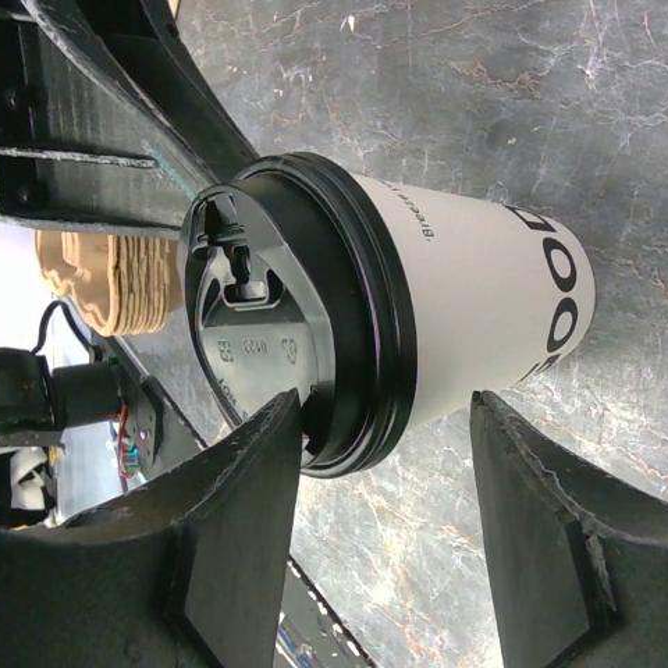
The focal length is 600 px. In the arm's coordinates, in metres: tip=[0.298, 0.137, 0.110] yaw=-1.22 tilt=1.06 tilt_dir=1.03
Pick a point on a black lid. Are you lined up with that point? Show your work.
Black lid: at (298, 299)
Going straight down, the gripper lands at: (544, 367)
Offset right in the picture ≈ -0.002 m
Offset up in the picture ≈ 0.026 m
Picture right, in the arm's axes = (cos(yaw), sin(yaw)) = (cos(-1.22), sin(-1.22)) = (0.344, -0.939)
Picture up, in the arm's axes = (-sin(yaw), cos(yaw)) = (0.939, 0.344)
Move = offset right × picture right + offset up × picture up = -0.002 × (0.344, -0.939) + 0.026 × (0.939, 0.344) = (0.024, 0.011) m
Goal = tip + move = (0.298, 0.137) + (0.024, 0.011) = (0.322, 0.148) m
Distance to move = √(0.024² + 0.011²) = 0.026 m
Lined up (within 0.02 m)? 0.026 ≥ 0.02, so no
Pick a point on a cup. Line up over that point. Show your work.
Cup: at (388, 295)
Going straight down, the gripper lands at: (544, 367)
Offset right in the picture ≈ 0.011 m (as if seen from straight overhead; perspective puts the point's pixel left of the landing spot)
Offset up in the picture ≈ 0.028 m
Picture right, in the arm's axes = (cos(yaw), sin(yaw)) = (cos(-1.22), sin(-1.22)) = (0.344, -0.939)
Picture up, in the arm's axes = (-sin(yaw), cos(yaw)) = (0.939, 0.344)
Move = offset right × picture right + offset up × picture up = 0.011 × (0.344, -0.939) + 0.028 × (0.939, 0.344) = (0.030, -0.001) m
Goal = tip + move = (0.298, 0.137) + (0.030, -0.001) = (0.328, 0.136) m
Distance to move = √(0.030² + (-0.001)²) = 0.030 m
Lined up before moving (within 0.02 m)? 0.030 ≥ 0.02, so no
